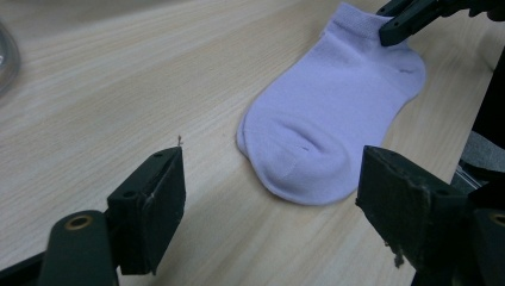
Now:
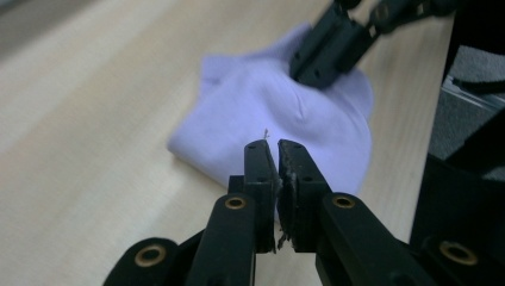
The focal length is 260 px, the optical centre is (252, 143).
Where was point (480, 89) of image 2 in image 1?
[479, 175]
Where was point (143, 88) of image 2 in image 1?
[278, 46]
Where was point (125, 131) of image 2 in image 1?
[265, 67]
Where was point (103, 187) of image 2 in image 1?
[250, 94]
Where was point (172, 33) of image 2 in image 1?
[298, 19]
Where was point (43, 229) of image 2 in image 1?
[212, 104]
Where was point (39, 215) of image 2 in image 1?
[210, 95]
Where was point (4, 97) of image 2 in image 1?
[191, 19]
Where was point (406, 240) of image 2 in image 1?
hidden
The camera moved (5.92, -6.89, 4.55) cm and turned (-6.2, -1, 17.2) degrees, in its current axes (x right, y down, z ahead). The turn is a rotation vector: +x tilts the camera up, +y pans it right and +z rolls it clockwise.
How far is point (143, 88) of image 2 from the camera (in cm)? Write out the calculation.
In image 1: (278, 46)
Lens distortion: small
Without the rotation = (278, 46) rotated by (6.2, 1, -17.2) degrees = (248, 8)
Disparity in x = 248 - 143 = 105 px
Pixels from centre = 248 - 252 = -4 px
Depth = (focal length · move right - pixels from centre · move ahead) / disparity = (260 · 5.92 - (-4) · 4.55) / 105 = (1539.2 - (-18.2)) / 105 = 1557.4 / 105 = 14.8 cm
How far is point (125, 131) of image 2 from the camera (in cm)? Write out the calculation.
In image 1: (265, 67)
Lens distortion: small
Without the rotation = (265, 67) rotated by (6.2, 1, -17.2) degrees = (242, 35)
Disparity in x = 242 - 125 = 117 px
Pixels from centre = 242 - 252 = -10 px
Depth = (focal length · move right - pixels from centre · move ahead) / disparity = (260 · 5.92 - (-10) · 4.55) / 117 = (1539.2 - (-45.5)) / 117 = 1584.7 / 117 = 13.5 cm
